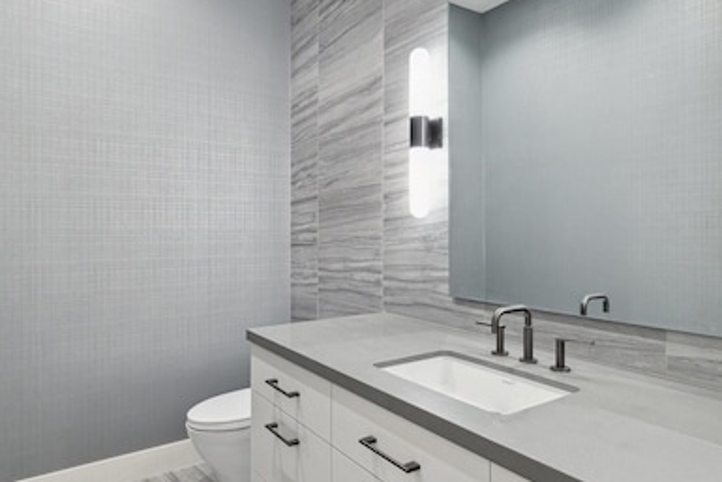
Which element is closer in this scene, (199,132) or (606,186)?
(606,186)

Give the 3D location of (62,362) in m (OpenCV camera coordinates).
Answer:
(-1.34, 0.55, 2.27)

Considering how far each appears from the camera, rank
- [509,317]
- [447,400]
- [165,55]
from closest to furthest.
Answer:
[447,400], [509,317], [165,55]

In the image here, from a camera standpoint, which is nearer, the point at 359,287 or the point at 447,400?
the point at 447,400

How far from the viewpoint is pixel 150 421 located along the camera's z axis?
2486mm

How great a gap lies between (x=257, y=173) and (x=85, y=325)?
115 centimetres

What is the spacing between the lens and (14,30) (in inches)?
85.8

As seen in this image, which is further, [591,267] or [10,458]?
[10,458]

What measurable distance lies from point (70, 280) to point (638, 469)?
2.32 meters

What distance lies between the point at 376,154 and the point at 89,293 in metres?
1.46

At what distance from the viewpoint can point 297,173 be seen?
9.41ft

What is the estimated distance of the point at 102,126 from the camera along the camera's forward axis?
237 cm

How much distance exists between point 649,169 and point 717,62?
273 millimetres

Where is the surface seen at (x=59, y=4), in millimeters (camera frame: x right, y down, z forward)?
(-1341, -1045, 2275)

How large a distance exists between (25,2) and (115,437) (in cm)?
199

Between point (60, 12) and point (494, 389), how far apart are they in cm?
239

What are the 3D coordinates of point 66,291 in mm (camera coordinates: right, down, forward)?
(-1330, 232, 2280)

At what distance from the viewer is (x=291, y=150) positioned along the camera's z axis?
2.92 metres

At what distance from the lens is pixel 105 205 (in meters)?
2.37

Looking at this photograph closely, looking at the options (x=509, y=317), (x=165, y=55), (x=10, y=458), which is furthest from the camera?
(x=165, y=55)

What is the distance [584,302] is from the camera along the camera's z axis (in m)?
1.40

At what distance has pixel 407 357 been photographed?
4.83ft

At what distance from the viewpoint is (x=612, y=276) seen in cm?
138
